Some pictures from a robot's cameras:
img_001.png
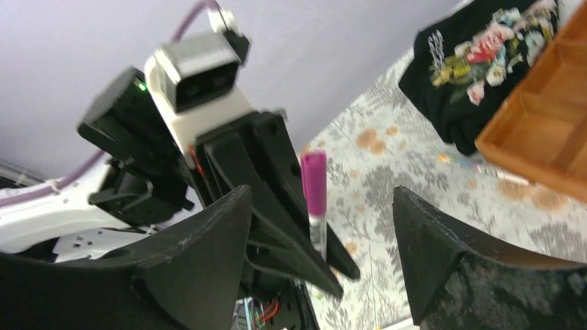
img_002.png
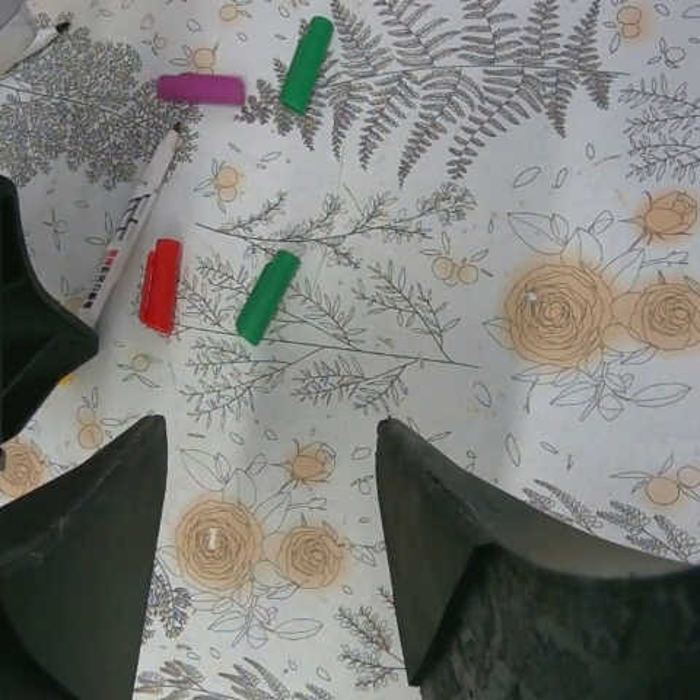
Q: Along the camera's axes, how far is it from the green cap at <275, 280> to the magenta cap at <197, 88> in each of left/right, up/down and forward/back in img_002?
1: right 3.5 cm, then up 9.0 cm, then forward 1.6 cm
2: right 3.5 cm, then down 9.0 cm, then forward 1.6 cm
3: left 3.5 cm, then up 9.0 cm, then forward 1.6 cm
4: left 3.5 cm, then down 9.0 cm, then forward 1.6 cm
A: 3: left 3.5 cm, then up 9.0 cm, then forward 1.6 cm
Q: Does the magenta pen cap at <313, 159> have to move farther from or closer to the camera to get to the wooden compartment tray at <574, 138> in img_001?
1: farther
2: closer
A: 1: farther
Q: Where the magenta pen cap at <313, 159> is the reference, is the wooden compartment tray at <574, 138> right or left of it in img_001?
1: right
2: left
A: 1: right
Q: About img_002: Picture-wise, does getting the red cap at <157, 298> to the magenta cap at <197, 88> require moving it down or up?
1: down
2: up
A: 2: up
